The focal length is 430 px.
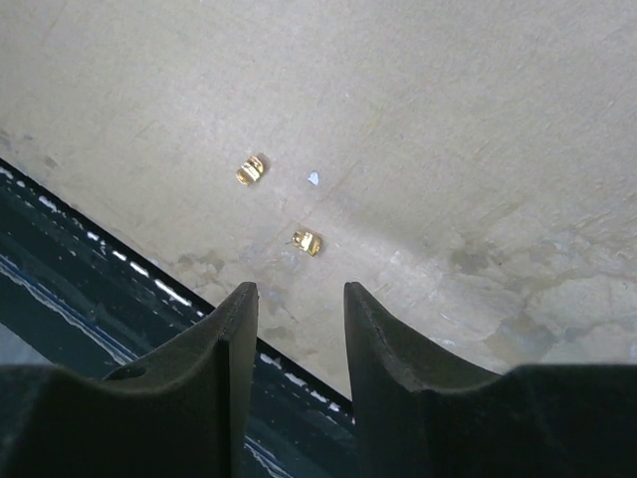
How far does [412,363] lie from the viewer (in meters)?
0.079

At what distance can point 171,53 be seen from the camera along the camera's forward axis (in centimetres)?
20.7

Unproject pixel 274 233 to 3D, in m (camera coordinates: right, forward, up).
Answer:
(-0.023, 0.221, 0.003)

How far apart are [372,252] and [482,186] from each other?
0.187ft

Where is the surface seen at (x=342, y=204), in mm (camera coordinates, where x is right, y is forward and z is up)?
(11, 206, 16)

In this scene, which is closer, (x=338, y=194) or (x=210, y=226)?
(x=338, y=194)

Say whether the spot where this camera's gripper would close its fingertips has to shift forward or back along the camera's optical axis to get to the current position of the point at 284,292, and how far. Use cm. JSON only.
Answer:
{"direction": "forward", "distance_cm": 8.1}

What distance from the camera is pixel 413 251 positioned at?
20.3 cm

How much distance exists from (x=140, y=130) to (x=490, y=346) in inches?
8.13

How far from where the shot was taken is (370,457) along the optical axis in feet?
0.298

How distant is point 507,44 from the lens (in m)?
0.168

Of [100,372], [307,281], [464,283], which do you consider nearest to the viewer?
[464,283]

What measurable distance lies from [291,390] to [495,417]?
22.0cm

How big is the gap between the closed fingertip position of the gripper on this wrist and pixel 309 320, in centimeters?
8.6

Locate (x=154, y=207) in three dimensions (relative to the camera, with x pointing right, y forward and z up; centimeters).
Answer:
(-9.1, 23.7, 1.7)

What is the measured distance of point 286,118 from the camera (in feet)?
0.659

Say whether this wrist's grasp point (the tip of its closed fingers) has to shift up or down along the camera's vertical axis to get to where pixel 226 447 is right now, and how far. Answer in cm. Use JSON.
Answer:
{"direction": "down", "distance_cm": 2.5}

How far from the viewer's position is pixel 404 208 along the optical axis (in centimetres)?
19.8

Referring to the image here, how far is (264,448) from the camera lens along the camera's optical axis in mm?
260

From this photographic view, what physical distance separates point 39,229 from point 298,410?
0.195 metres

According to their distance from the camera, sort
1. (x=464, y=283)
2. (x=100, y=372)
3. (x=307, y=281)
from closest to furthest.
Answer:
(x=464, y=283), (x=307, y=281), (x=100, y=372)

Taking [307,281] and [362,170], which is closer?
[362,170]

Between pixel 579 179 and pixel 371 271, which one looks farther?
pixel 371 271

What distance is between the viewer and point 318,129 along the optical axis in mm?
198

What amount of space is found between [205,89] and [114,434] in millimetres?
191

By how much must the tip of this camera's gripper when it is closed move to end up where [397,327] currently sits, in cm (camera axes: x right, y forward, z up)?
(2.5, -4.9, -0.3)
